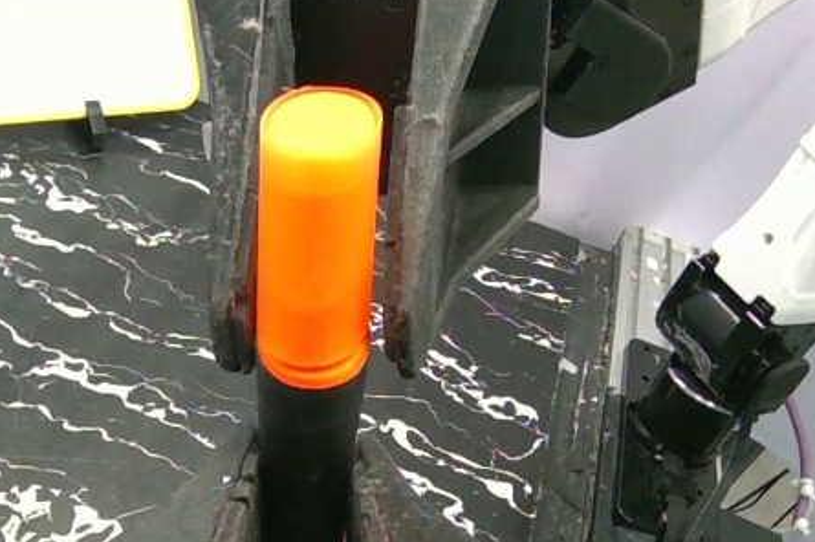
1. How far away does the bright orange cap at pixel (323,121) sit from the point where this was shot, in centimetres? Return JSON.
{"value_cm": 9.5}
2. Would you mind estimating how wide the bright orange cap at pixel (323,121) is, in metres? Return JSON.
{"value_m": 0.015}
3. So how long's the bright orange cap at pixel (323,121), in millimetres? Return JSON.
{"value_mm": 39}
